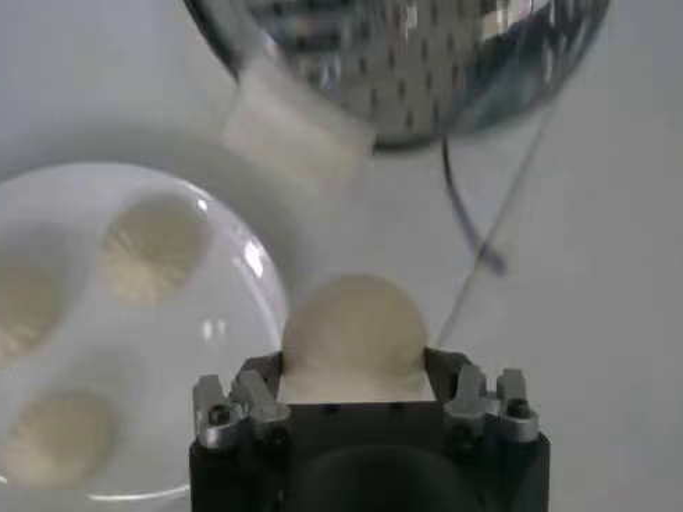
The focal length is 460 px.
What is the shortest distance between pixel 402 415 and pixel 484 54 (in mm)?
272

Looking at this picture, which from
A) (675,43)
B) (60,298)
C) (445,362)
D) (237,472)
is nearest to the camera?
(237,472)

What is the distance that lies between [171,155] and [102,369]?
0.654 ft

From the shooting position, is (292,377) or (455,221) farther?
(455,221)

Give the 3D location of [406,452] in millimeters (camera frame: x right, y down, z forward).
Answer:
(20, 61, 140)

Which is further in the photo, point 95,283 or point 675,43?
point 675,43

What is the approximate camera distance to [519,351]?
0.572m

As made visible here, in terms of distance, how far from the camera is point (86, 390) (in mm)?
398

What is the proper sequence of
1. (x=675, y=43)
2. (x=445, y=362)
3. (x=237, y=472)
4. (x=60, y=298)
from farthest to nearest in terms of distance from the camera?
(x=675, y=43), (x=60, y=298), (x=445, y=362), (x=237, y=472)

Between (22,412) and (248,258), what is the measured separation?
22.7 cm

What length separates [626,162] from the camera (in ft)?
1.759

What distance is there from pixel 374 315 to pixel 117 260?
0.264 m

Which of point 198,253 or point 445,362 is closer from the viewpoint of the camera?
point 445,362

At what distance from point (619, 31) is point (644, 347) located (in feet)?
1.223

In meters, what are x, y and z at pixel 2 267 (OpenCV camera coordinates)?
(-0.270, 0.010, 0.363)

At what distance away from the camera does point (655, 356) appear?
0.543 metres

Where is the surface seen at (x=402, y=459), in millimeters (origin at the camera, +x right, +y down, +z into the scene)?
(18, 61, 136)

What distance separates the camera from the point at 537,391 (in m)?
0.565

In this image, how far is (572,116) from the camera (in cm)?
56.8

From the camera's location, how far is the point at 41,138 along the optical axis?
1.224ft

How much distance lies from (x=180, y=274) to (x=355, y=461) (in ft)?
1.039

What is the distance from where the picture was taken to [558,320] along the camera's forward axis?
579mm

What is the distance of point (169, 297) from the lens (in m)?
0.416
